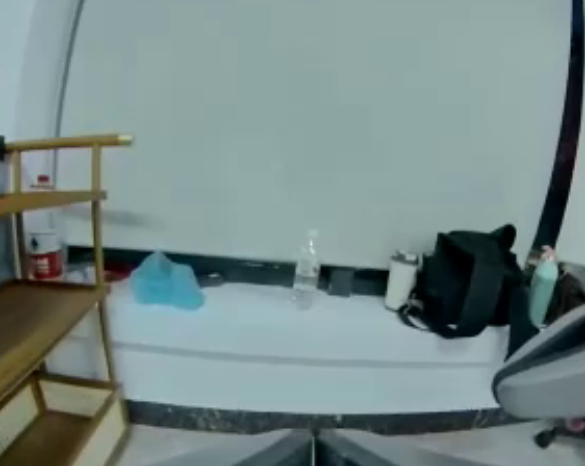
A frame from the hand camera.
- Answer this for the image: point (571, 240) closer to the camera than point (159, 154)?
- Nope
- Estimate how far from the lens point (415, 252) is. Tell me briefly.
- Looking through the camera, point (415, 252) is about 98.9 cm away.
- Point (504, 348) closer than 200 cm to the lens?
- Yep
- What's the camera's distance to point (240, 300)? Tell me briefly.
- In this image, the depth of point (240, 300) is roughly 91.7 cm.
- How much distance separates the camera from point (550, 446)? Tell me briefly.
- The range from the camera to point (550, 446) is 78.6 cm.
- Check: point (271, 177) nearer than 60 cm to camera?
- Nope
- What is the Euclidean distance between point (240, 300) and point (571, 240)? Tell me briefly.
- The direct distance between point (240, 300) and point (571, 240) works out to 132.8 cm.
- How far is point (159, 154) located from point (415, 252)? Tell me briefly.
- The direct distance between point (159, 154) and point (415, 252) works out to 85.1 cm.
